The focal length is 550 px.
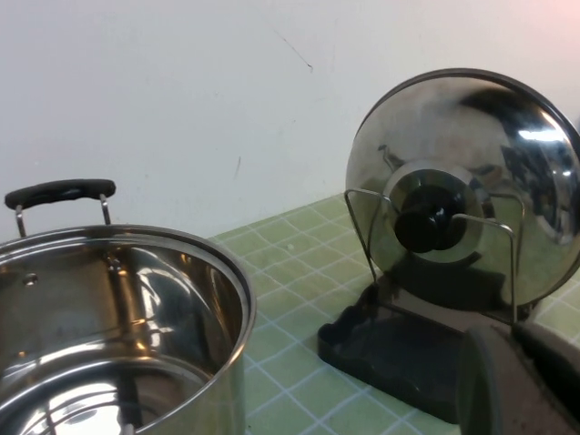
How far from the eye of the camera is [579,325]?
550 mm

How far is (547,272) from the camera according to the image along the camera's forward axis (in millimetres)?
431

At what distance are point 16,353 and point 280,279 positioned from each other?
0.287 metres

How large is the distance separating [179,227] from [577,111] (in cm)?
89.3

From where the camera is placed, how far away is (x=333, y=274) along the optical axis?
25.20 inches

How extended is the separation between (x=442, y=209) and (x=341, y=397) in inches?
6.92

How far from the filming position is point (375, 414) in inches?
17.38

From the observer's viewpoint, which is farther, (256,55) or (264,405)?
(256,55)

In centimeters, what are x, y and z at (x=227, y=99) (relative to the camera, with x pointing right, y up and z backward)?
(-7.2, 13.5, -63.3)

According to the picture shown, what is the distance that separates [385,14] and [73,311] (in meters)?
0.537

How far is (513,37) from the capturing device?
0.912 meters

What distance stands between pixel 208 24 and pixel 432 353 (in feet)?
1.297

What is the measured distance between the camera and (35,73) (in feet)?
1.625

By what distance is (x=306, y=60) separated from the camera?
2.234 feet

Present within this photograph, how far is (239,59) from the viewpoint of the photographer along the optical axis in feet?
2.037

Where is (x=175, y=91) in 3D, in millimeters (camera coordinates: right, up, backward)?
(-122, 134, -588)

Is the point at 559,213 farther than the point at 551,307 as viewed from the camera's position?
No

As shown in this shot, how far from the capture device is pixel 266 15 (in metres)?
0.620

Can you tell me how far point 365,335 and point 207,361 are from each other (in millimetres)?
153

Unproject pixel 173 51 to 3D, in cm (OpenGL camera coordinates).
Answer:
(-11.9, 17.0, -56.7)
